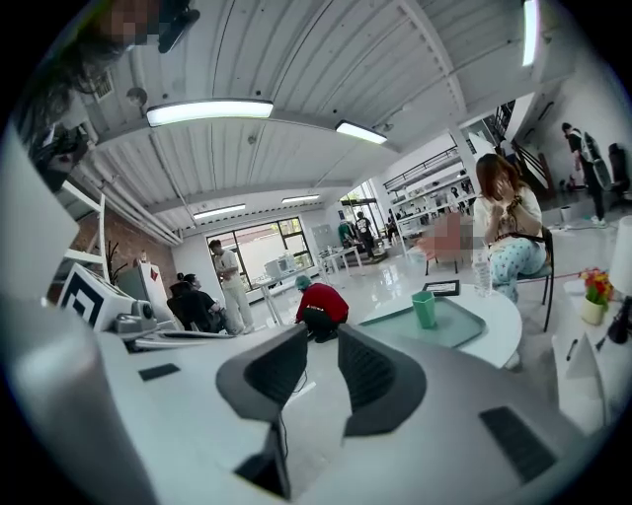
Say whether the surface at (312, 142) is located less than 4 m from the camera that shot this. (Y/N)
Y.
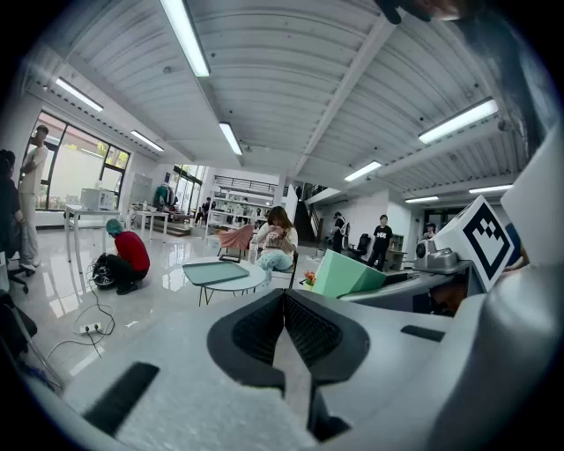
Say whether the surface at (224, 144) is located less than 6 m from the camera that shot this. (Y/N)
Y.
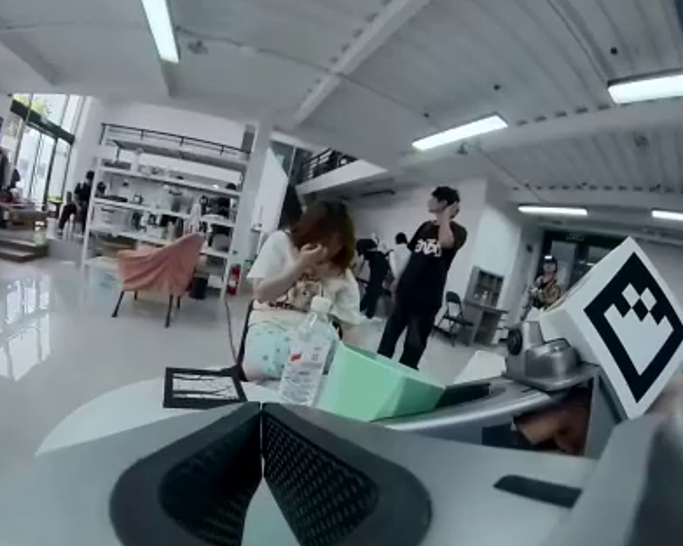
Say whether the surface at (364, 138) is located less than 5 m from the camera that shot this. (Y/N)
Y.
